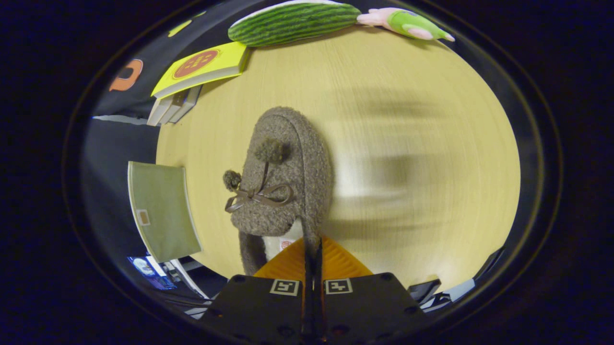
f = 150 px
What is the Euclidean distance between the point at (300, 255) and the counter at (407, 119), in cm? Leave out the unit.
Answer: 19.4
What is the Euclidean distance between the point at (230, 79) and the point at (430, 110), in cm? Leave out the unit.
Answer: 41.5
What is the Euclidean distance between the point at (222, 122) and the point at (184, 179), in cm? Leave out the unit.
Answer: 21.9
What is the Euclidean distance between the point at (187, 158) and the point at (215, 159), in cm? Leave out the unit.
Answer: 14.9
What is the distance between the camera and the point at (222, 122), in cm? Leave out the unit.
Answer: 25.1
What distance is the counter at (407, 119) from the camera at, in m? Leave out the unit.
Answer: 0.145
